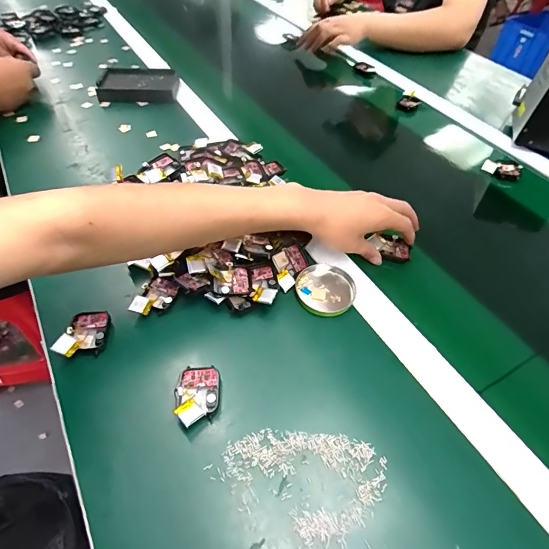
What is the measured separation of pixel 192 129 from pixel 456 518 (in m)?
0.569

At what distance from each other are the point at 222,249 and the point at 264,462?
0.714 ft

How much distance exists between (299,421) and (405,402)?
0.097 meters

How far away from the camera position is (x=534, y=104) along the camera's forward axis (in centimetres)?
60.0

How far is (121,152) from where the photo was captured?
59.5 centimetres

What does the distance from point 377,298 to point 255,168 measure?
9.64 inches

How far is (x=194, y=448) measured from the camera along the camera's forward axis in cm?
31.4

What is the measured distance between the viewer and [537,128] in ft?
2.027

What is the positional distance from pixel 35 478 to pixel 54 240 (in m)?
0.271

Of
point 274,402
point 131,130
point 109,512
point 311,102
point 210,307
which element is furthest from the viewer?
point 311,102

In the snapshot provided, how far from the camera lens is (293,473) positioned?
30.5 cm

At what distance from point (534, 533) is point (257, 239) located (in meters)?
0.347

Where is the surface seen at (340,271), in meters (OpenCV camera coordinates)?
(0.076, -0.004, 0.434)

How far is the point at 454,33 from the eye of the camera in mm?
907

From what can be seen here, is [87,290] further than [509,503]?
Yes

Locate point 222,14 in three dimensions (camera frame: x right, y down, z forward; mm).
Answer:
(-179, -888, 1279)

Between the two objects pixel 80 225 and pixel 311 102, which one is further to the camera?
pixel 311 102

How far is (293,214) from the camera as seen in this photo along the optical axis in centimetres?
36.7

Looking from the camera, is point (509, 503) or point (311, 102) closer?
point (509, 503)

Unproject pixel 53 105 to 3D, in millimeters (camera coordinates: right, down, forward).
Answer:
(-384, -294, 653)

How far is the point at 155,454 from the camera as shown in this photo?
1.011ft

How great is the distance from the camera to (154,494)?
290 millimetres

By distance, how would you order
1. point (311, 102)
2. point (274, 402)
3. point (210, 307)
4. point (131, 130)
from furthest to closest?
point (311, 102) > point (131, 130) > point (210, 307) > point (274, 402)
